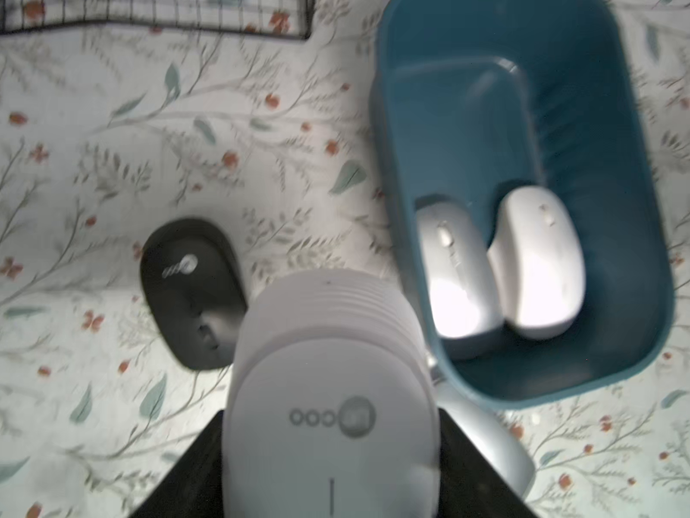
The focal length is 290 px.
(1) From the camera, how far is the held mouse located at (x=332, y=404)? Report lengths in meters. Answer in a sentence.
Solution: The held mouse located at (x=332, y=404) has a depth from the camera of 0.067 m.
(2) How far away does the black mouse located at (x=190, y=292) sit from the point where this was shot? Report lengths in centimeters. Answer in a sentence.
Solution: The z-distance from the camera to the black mouse located at (x=190, y=292) is 17.4 cm.
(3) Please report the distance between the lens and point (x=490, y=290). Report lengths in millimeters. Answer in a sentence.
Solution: Point (x=490, y=290) is at a depth of 218 mm.
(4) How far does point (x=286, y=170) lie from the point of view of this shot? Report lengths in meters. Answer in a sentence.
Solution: The camera sees point (x=286, y=170) at a depth of 0.217 m.
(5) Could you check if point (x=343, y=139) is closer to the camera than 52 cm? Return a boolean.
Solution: true
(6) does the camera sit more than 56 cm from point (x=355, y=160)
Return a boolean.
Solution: false
